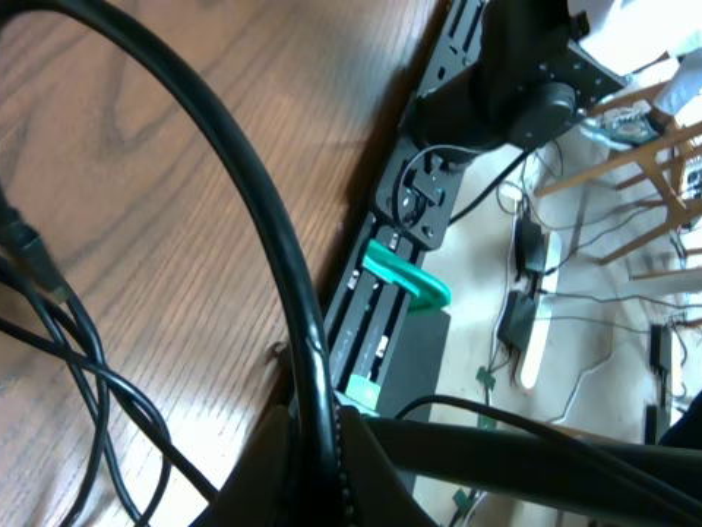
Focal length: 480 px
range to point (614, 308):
217 cm
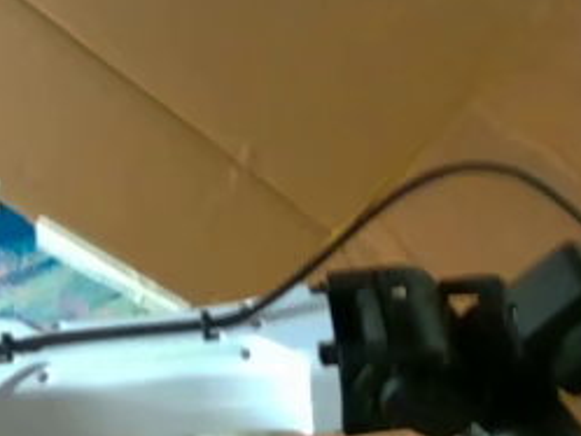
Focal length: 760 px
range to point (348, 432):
36 cm
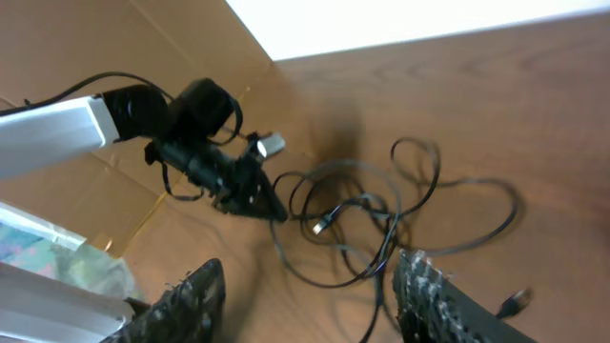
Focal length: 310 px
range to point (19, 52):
72 cm
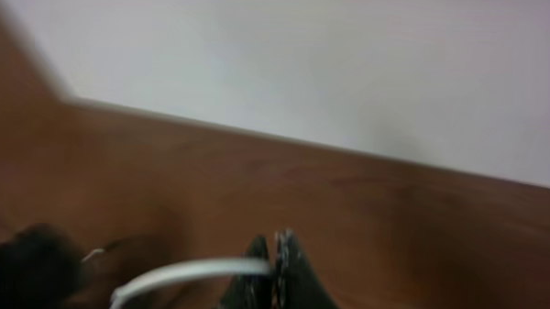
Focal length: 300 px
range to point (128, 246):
59 cm
